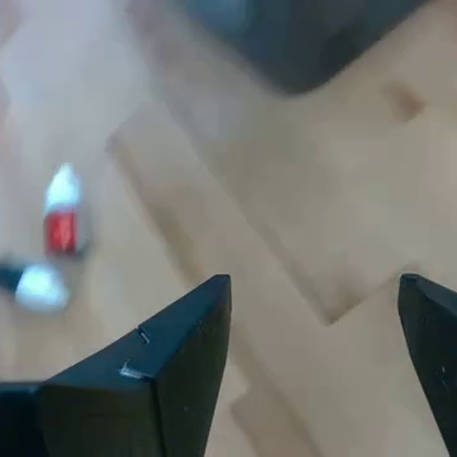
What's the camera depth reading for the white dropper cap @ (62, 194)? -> roughly 0.216 meters
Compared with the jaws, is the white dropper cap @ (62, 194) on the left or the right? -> left
